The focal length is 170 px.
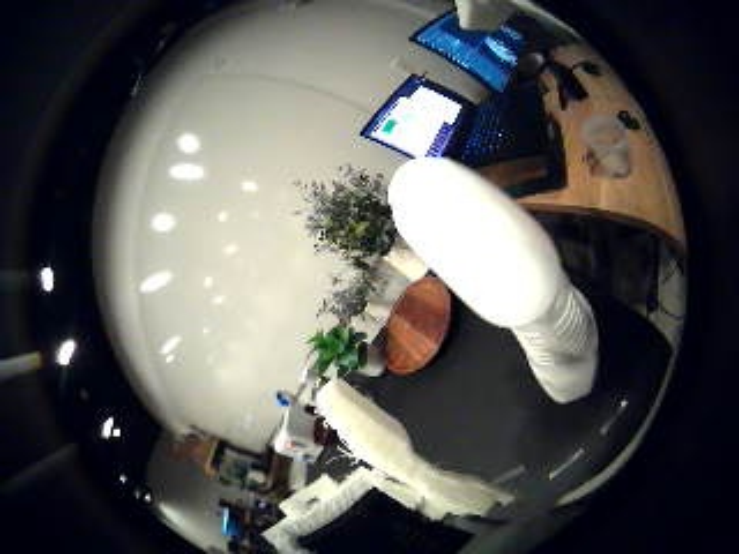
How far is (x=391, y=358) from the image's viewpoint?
43.4 centimetres

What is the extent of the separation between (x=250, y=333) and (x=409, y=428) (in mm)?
733

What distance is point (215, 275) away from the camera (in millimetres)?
583

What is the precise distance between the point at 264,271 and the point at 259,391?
30.38 inches

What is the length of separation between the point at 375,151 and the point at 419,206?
600 millimetres

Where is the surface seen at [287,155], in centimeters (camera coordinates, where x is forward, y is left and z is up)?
(48.1, 26.7, 39.3)

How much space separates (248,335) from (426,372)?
0.756 metres

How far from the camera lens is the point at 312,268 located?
23.99 inches

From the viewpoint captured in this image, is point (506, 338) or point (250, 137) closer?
point (506, 338)

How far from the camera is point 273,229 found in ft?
1.824

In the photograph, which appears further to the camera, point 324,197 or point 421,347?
point 324,197

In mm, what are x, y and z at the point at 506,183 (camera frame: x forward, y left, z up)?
(368, -388, 251)

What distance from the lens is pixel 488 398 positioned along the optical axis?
19.7 cm

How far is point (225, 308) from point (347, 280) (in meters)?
0.573

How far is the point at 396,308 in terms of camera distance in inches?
21.74

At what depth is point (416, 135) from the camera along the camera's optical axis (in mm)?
362

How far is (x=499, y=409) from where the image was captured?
168 millimetres

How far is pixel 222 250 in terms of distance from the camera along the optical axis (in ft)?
1.822

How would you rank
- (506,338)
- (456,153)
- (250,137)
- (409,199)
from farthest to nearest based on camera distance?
(250,137), (456,153), (506,338), (409,199)

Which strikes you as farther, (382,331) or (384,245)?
(382,331)

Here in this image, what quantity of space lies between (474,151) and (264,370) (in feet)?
3.867

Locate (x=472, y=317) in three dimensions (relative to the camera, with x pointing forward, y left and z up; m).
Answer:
(0.316, -0.212, -0.089)

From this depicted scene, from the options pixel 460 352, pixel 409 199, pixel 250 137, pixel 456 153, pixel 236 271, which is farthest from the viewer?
pixel 236 271
